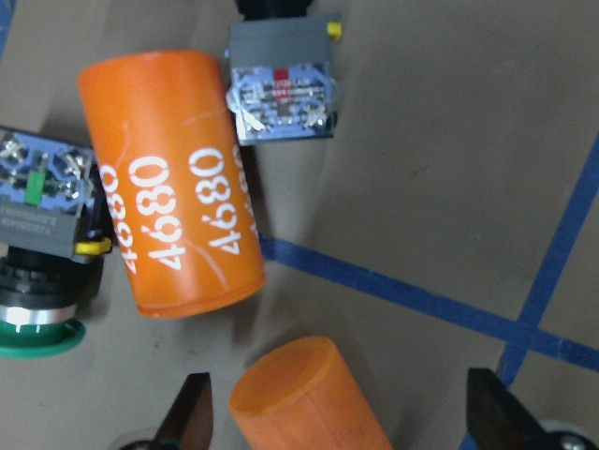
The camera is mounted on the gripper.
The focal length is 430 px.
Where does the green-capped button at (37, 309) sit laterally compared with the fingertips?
Left 9.9 cm
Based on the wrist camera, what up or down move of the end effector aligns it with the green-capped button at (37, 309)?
Up 3.2 cm
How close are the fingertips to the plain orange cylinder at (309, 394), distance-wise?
Approximately 1.9 cm
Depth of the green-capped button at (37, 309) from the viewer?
Approximately 14.1 cm
